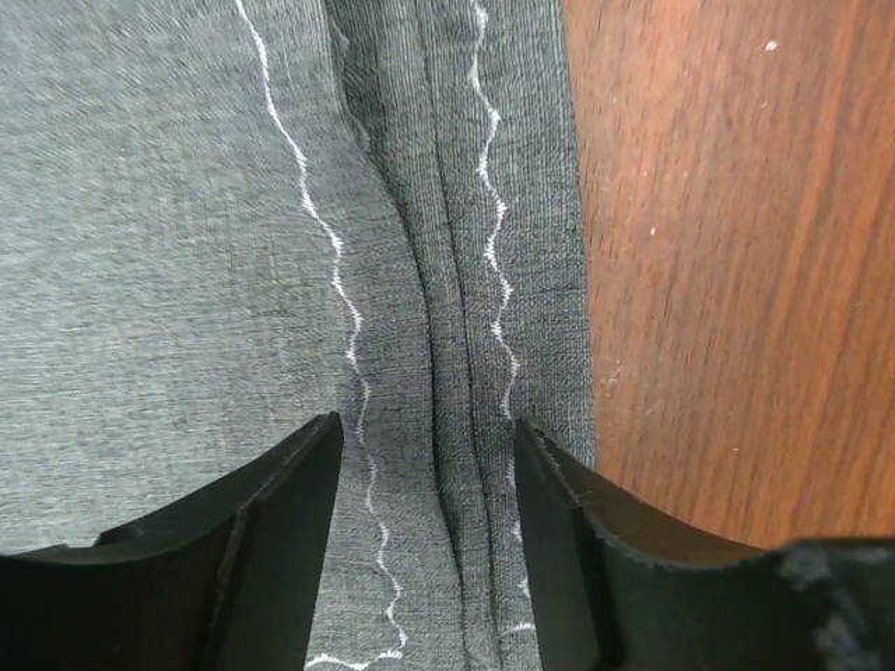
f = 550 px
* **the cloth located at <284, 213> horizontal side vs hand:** left
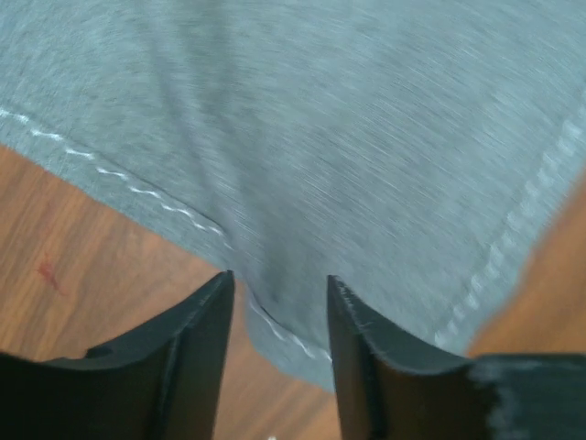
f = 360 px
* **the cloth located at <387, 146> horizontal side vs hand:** right
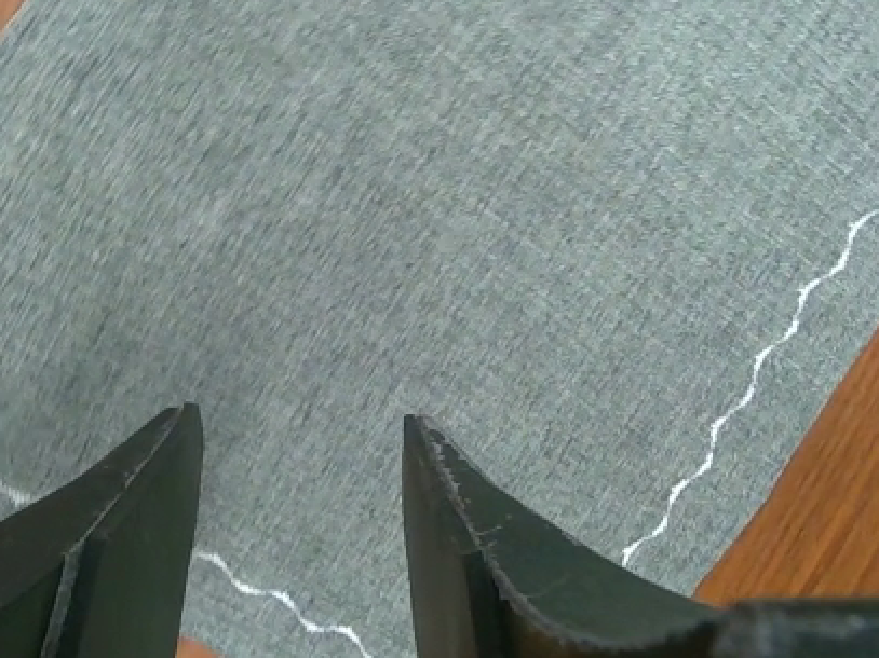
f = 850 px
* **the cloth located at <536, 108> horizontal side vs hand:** right
